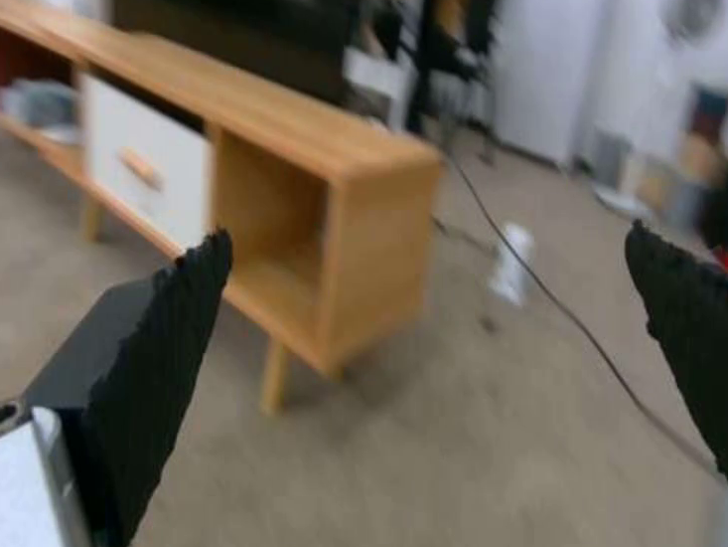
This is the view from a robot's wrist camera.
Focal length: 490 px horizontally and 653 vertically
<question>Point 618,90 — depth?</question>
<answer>316.7 centimeters.</answer>
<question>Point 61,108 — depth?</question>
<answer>136.6 centimeters.</answer>
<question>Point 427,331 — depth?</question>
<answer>124.9 centimeters.</answer>
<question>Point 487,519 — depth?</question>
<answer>80.5 centimeters.</answer>
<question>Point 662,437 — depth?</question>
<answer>106.2 centimeters.</answer>
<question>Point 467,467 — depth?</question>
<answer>89.1 centimeters.</answer>
